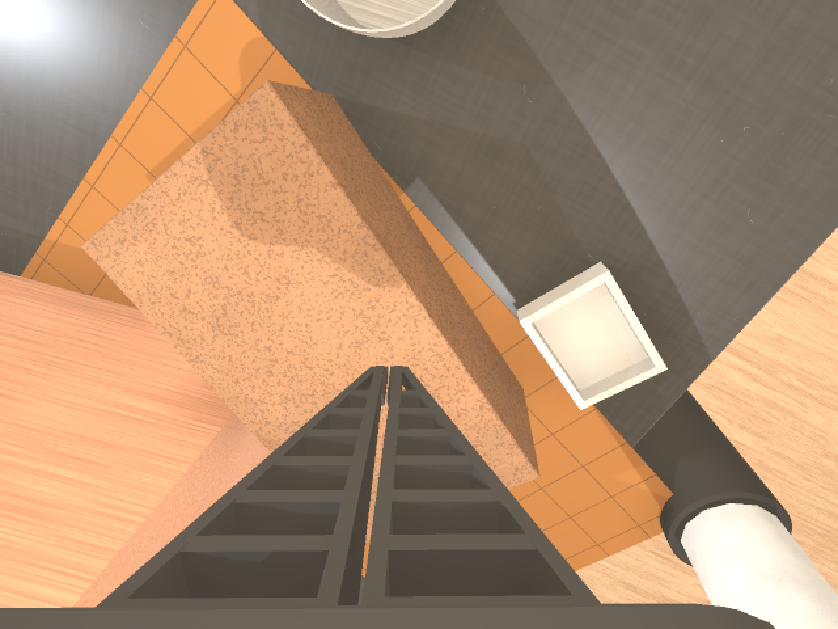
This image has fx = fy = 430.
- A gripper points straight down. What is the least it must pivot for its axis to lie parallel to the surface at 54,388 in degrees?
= 0
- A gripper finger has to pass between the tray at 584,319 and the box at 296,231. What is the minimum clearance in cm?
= 2.7
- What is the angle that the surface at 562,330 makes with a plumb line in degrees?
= 90
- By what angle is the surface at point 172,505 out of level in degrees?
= 90
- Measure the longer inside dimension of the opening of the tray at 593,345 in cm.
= 7.3
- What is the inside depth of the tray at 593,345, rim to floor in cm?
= 1.4
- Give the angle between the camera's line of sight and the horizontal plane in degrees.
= 66
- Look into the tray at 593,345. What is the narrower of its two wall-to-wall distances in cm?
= 5.3
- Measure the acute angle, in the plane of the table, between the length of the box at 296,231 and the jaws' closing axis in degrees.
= 56
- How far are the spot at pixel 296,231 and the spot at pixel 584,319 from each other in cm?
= 20.2
